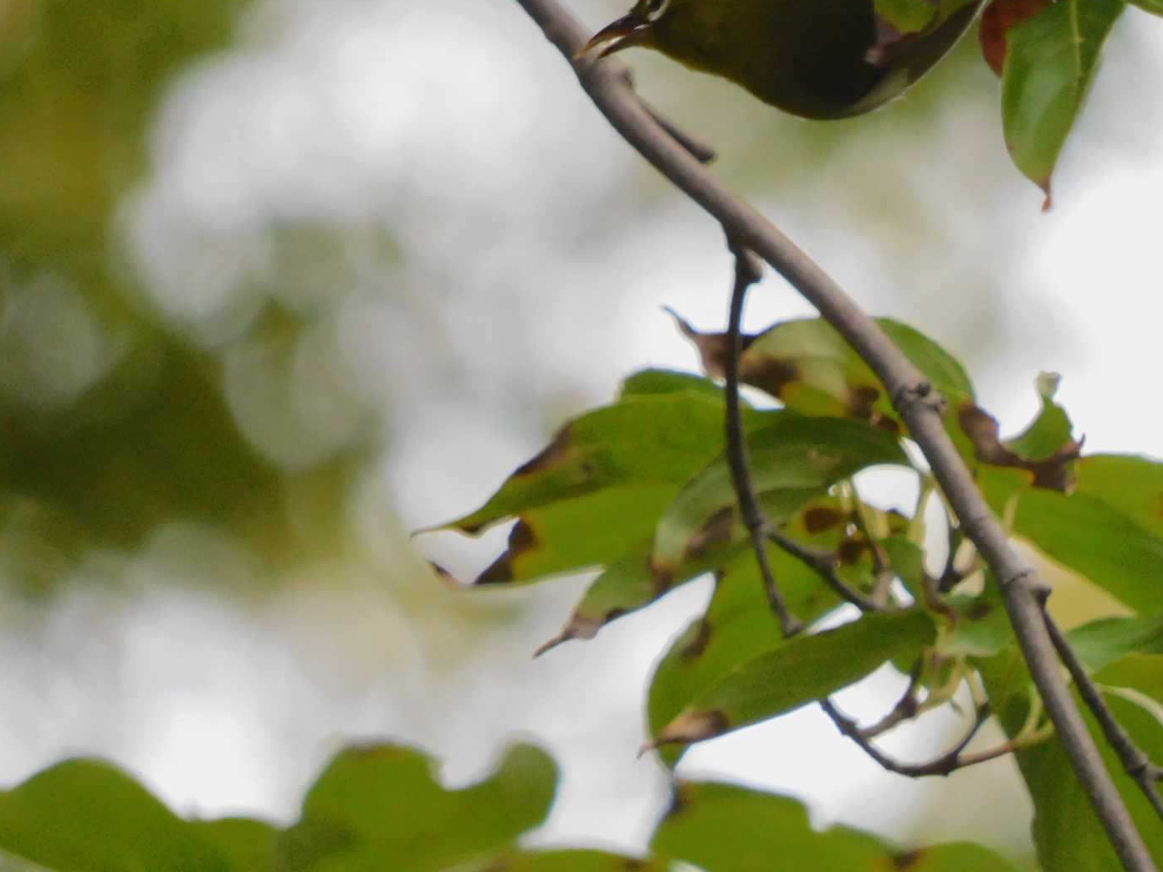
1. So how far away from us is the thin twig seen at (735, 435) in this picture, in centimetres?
~39.7 centimetres
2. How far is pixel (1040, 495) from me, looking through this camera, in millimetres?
~407 millimetres
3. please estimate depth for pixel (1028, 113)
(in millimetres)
~361 millimetres
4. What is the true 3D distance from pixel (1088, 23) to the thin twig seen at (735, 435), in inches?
~3.4 inches
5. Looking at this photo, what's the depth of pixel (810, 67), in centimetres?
~59.0 centimetres
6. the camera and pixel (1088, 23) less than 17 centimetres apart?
nope
